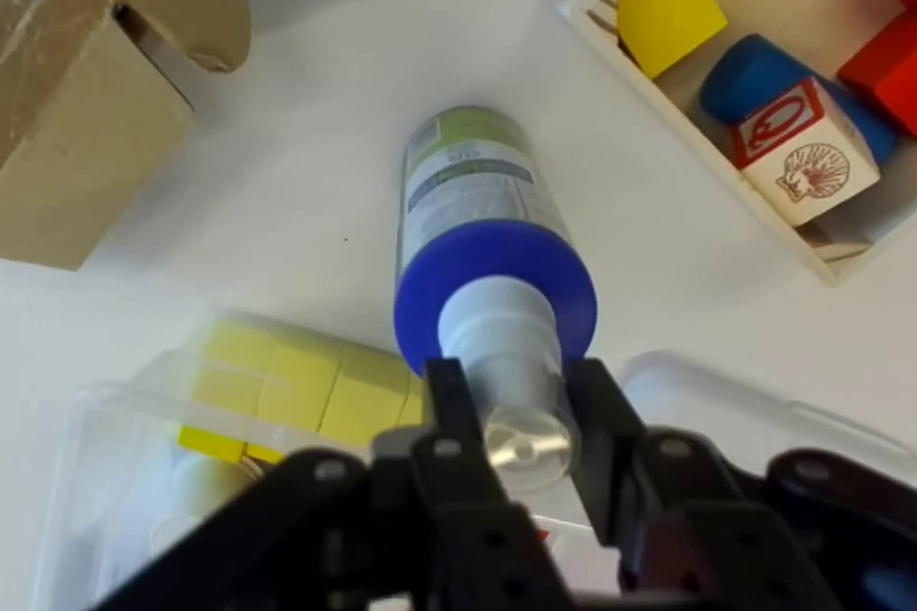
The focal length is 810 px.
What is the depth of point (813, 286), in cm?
34.0
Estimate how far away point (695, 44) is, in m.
0.273
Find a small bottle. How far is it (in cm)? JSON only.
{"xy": [497, 305], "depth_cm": 18.2}
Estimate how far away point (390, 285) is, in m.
0.357
